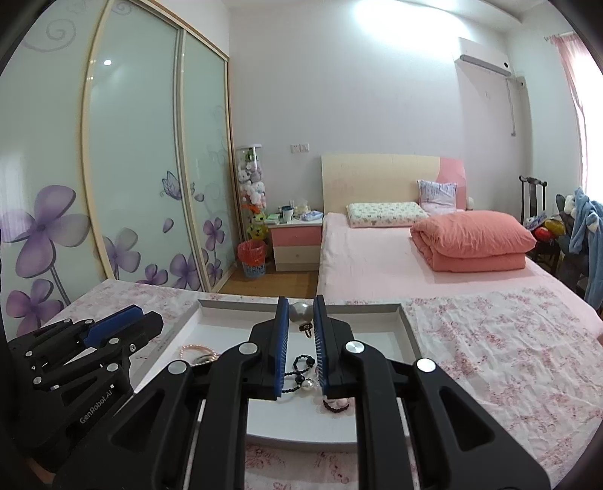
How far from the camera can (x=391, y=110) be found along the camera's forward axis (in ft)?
6.067

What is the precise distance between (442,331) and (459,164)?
229.3cm

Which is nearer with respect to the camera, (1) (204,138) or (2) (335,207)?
(1) (204,138)

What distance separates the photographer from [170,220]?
4.362 ft

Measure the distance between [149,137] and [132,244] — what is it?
2.107 feet

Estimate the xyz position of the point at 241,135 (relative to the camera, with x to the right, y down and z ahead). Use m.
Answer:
(-0.607, -1.097, 2.113)

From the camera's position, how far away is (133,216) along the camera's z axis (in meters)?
1.007

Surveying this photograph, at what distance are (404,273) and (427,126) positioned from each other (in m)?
1.693

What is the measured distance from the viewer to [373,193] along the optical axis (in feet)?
6.781

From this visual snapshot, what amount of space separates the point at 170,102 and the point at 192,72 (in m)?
0.407

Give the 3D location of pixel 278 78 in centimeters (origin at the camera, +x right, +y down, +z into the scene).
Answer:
(-22.7, -164.2, 187.4)

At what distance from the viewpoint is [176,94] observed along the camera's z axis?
3.950ft

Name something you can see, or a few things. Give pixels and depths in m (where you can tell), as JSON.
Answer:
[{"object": "black bead bracelet", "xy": [302, 371]}, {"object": "pink pearl bracelet", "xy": [198, 351]}, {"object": "pearl earring", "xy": [302, 312], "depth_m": 0.120}]

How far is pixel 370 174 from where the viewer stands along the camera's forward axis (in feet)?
6.639

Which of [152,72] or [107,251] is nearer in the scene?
[107,251]

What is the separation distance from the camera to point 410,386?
62 mm

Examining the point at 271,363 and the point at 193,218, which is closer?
the point at 271,363

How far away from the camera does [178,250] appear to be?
141.3 centimetres
